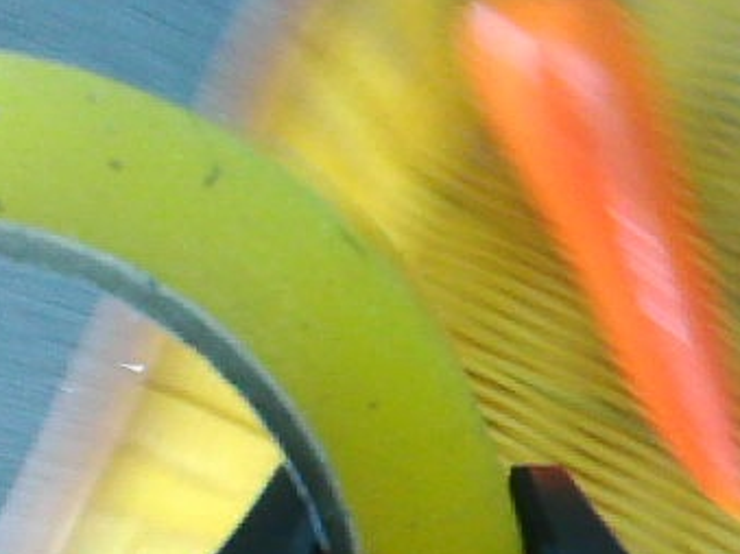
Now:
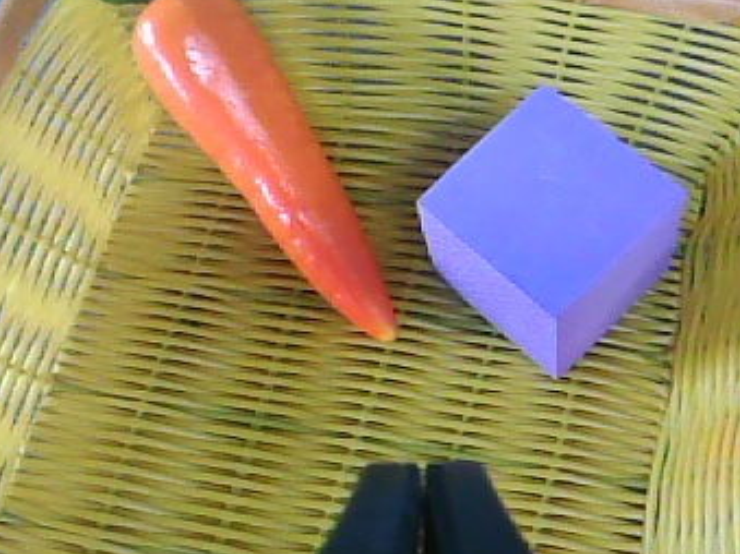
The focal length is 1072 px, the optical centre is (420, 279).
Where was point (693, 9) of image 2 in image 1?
out of view
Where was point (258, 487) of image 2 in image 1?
out of view
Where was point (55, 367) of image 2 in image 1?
hidden
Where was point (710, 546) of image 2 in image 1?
out of view
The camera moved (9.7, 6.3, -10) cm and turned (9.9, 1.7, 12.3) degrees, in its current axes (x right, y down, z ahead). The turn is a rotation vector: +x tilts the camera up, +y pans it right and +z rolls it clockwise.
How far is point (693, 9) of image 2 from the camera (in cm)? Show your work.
Match in image 1: out of view, so can't triangulate
Depth by eye ≈ 35.9 cm
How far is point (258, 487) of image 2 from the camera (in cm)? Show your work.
Match in image 1: out of view, so can't triangulate
Depth by eye ≈ 36.8 cm
